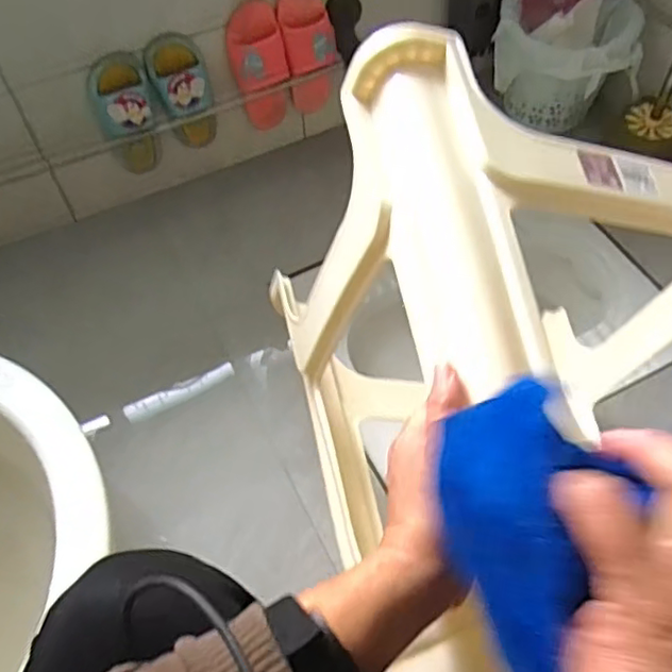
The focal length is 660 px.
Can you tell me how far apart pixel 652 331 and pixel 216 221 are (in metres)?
0.820

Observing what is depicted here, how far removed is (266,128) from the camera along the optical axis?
1206 millimetres

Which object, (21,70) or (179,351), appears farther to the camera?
(179,351)

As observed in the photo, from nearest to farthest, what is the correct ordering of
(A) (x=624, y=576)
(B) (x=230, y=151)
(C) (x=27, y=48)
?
(A) (x=624, y=576) < (C) (x=27, y=48) < (B) (x=230, y=151)

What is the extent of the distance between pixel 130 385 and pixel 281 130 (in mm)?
546

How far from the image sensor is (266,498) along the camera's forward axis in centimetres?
92.8

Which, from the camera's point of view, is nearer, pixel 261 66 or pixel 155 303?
pixel 261 66

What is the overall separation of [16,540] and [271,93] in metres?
1.049

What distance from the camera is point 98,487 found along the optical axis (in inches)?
27.71

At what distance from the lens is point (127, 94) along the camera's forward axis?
1016 millimetres

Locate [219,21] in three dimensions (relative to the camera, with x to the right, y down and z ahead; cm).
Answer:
(-18.6, -50.2, 104.4)

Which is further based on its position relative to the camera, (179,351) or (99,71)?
(179,351)

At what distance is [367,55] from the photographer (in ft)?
1.712

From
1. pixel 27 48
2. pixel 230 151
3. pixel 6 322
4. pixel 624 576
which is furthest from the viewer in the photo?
pixel 230 151

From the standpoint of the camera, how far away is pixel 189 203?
1.242 metres

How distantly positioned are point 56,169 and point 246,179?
33.0 centimetres

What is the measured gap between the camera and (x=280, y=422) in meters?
0.957

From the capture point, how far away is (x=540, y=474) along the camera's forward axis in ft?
0.928

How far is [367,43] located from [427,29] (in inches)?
1.91

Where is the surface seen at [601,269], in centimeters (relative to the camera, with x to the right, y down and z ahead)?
(46.4, -11.6, 114.3)

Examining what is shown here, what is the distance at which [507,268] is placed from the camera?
437 mm

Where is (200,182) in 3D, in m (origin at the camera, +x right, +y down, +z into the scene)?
(-0.256, -0.290, 1.237)

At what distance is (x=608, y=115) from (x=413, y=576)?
117.2 centimetres
